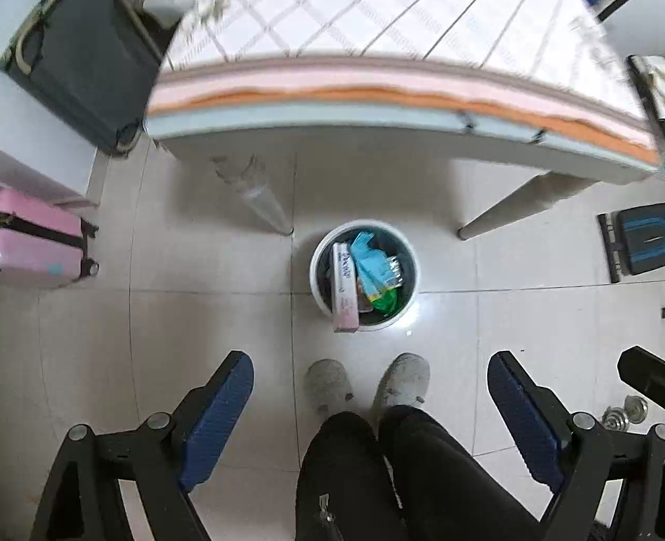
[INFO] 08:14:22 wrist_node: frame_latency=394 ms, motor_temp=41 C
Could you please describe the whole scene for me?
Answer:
The photo looks down on a pale tiled floor, where a bin holding a box and colourful wrappers sits near a table with a patterned cover. Someone in dark trousers and grey footwear stands facing it, with dark gripper jaws on either side. A pink suitcase and a dark bag-like case are at the left.
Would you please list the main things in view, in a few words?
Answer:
Table, bin with rubbish, suitcases, person's legs, gripper jaws
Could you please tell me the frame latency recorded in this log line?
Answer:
394 ms
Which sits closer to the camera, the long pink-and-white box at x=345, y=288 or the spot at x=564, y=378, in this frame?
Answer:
The long pink-and-white box at x=345, y=288.
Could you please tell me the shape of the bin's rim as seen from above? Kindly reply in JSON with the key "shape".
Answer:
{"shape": "round"}
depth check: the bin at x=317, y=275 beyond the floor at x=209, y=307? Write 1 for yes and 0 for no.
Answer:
0
